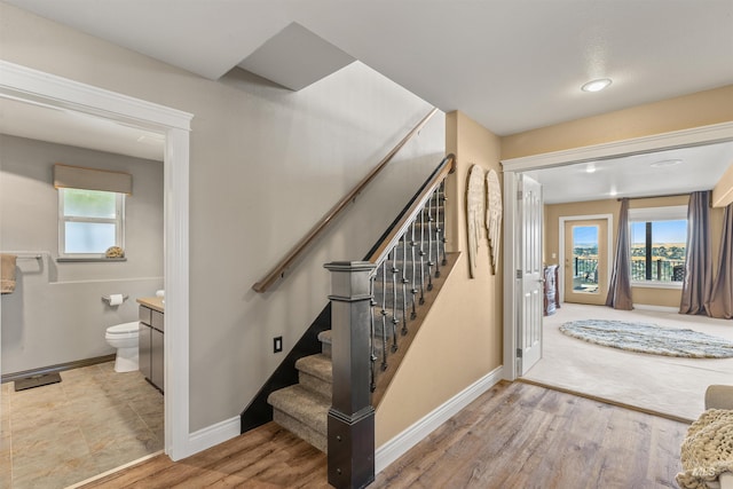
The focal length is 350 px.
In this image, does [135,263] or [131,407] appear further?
[135,263]

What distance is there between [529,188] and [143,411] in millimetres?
3989

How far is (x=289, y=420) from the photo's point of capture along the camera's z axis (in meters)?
2.31

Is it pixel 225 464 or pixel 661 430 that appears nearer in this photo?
pixel 225 464

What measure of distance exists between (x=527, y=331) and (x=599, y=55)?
8.13ft

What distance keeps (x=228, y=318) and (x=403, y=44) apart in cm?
195

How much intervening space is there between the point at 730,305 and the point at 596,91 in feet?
21.4

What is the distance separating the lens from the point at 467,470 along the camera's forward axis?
1931 mm

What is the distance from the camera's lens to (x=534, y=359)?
3.67m

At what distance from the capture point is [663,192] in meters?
6.80

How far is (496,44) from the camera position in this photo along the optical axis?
184 cm

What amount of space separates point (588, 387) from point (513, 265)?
125cm

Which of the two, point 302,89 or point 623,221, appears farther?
point 623,221

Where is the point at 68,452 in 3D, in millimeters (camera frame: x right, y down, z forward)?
(-1790, 1250, 2078)

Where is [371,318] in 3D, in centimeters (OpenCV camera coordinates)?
(3, 42, 194)

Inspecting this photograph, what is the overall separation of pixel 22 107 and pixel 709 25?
4.53m

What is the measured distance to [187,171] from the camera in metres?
2.05

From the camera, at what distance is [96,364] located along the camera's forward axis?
372cm

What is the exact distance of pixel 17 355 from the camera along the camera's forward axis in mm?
3311

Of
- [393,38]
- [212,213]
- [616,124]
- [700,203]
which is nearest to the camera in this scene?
[393,38]

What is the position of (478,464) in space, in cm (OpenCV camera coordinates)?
(64, 126, 198)

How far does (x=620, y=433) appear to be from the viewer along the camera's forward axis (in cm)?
234

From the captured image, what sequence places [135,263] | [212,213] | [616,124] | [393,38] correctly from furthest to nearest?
1. [135,263]
2. [616,124]
3. [212,213]
4. [393,38]
